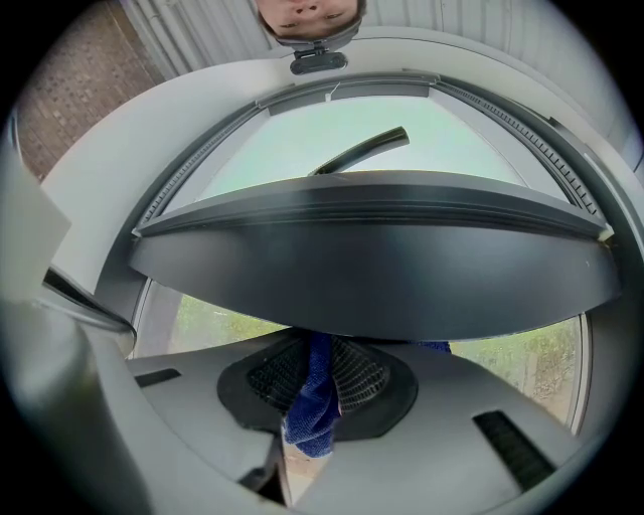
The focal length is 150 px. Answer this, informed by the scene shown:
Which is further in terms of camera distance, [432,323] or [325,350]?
[325,350]

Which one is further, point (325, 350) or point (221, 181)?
point (221, 181)

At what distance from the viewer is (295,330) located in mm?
95

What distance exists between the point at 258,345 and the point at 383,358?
0.065m

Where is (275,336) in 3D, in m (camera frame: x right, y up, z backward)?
(-0.030, -0.053, -0.085)

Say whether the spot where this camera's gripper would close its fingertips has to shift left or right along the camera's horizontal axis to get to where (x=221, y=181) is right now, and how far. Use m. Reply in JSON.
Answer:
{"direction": "left", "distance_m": 0.256}

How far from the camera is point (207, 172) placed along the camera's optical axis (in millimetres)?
358

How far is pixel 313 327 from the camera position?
0.268 ft

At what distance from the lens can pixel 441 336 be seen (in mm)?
63

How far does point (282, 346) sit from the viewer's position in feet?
0.247

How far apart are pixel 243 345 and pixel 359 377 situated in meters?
0.068

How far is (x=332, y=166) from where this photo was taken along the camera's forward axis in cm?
16.2

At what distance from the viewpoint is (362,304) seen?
79mm

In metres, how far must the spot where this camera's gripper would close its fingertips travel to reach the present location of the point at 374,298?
0.053

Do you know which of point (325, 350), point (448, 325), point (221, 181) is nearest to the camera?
point (448, 325)

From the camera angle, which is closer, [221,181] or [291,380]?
[291,380]

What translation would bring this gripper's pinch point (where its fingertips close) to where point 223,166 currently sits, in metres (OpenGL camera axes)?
(-0.299, 0.316, -0.271)

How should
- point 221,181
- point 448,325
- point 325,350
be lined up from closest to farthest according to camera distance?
point 448,325, point 325,350, point 221,181

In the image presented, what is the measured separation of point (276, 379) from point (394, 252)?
9.8 centimetres

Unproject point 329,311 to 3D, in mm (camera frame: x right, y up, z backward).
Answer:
(3, -34, -81)

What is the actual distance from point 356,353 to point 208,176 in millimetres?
548

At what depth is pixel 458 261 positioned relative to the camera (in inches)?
2.78

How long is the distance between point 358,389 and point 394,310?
5.3 centimetres

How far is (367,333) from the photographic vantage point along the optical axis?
74 mm

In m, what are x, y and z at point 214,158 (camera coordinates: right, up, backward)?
(-0.342, 0.294, -0.368)

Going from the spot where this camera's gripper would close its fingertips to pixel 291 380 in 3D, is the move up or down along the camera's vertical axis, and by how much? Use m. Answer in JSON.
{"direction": "down", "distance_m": 0.033}

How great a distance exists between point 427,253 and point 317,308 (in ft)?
0.232
